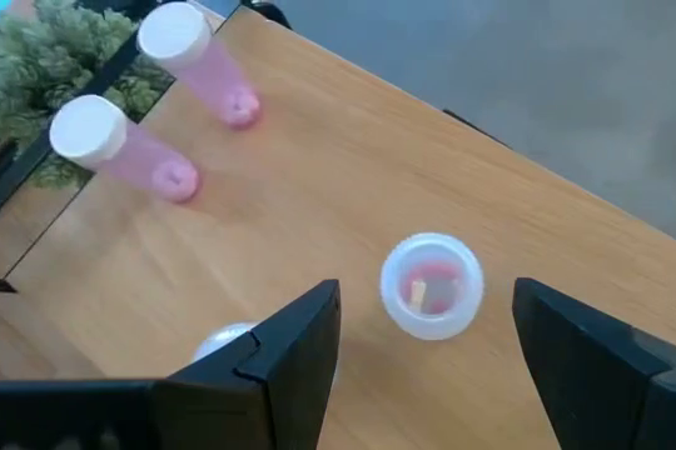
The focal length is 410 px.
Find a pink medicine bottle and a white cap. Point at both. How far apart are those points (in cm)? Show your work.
Pink medicine bottle: at (177, 43), depth ≈ 15.7 cm
White cap: at (90, 123), depth ≈ 15.1 cm
Difference across the image ≈ 4.4 cm
Depth difference = 15.7 − 15.1 = 0.6 cm
Total distance = √(difference across the image² + depth difference²) = √(4.4² + 0.6²) = 4.4 cm
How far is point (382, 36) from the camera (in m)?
1.08
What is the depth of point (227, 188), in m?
0.20
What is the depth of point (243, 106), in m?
0.20
